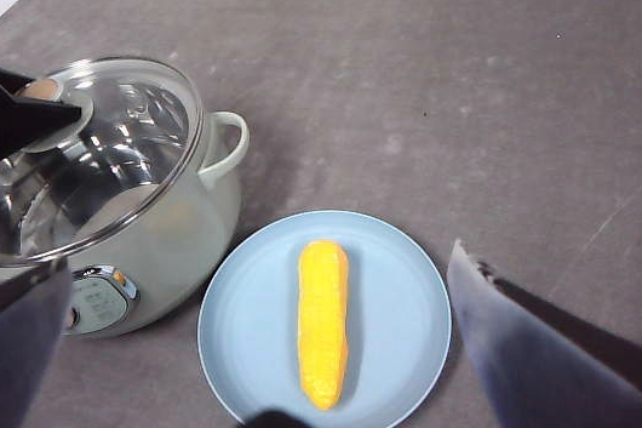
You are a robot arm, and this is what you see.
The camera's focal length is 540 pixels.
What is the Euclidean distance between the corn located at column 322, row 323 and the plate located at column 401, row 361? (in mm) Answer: 65 mm.
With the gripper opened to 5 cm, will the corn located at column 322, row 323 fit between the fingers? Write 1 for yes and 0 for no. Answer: 1
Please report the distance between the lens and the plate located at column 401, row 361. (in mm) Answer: 411 mm.
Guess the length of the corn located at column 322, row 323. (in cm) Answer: 13.1 cm.
